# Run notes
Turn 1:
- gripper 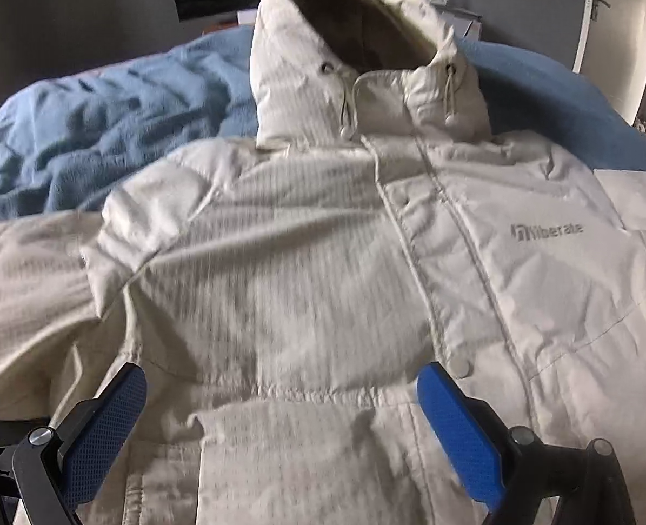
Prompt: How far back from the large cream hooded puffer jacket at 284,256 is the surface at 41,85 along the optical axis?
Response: Approximately 0.210 m

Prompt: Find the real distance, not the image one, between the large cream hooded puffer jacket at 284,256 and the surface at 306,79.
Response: Approximately 0.179 m

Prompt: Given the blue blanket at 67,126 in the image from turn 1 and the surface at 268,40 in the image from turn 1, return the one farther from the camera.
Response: The blue blanket at 67,126 in the image from turn 1

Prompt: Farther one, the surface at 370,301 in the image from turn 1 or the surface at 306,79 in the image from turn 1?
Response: The surface at 306,79 in the image from turn 1

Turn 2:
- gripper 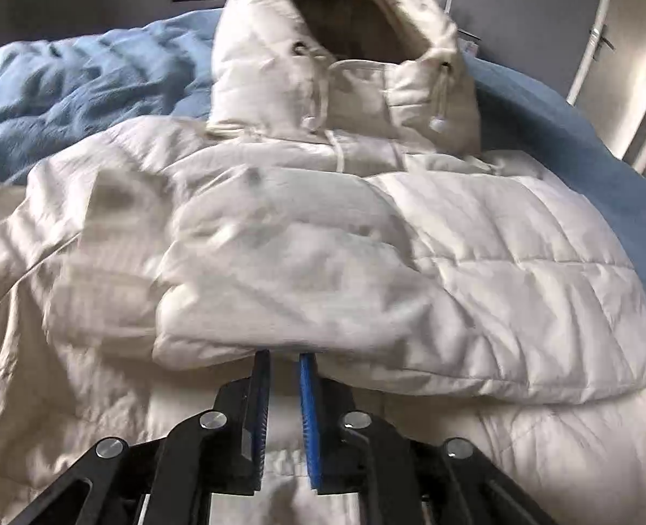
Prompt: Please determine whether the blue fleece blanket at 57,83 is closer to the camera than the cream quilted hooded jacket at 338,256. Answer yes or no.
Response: No

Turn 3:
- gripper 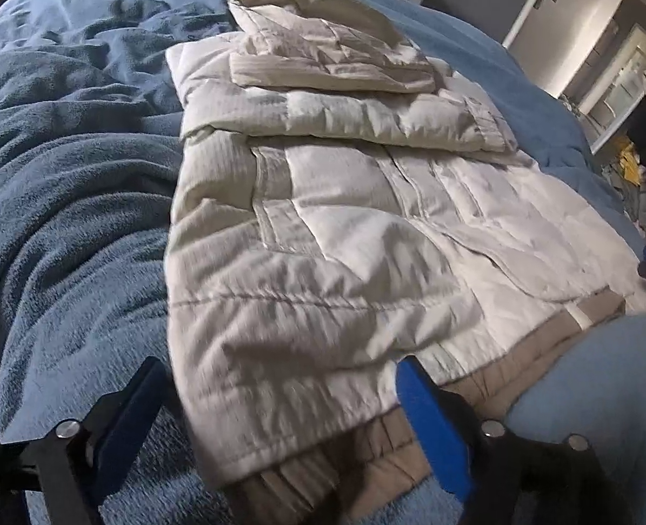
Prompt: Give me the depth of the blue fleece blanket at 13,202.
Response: Approximately 0.142 m

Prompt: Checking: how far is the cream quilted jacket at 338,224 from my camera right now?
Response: Approximately 0.218 m

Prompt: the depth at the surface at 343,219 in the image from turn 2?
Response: Approximately 0.165 m

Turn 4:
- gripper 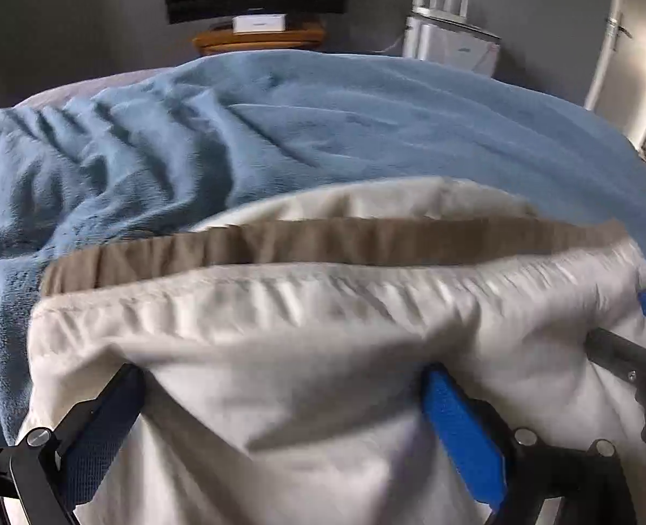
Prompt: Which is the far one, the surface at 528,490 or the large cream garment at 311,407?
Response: The large cream garment at 311,407

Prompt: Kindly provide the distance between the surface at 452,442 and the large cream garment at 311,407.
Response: Approximately 0.045 m

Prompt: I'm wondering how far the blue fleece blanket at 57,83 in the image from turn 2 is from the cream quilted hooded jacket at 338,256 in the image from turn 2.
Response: Approximately 0.442 m

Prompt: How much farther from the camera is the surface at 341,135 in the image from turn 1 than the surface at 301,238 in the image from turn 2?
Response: 0.144 m

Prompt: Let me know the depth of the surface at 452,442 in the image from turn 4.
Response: Approximately 0.084 m

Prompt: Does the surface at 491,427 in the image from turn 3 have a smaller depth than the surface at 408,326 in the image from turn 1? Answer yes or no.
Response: Yes

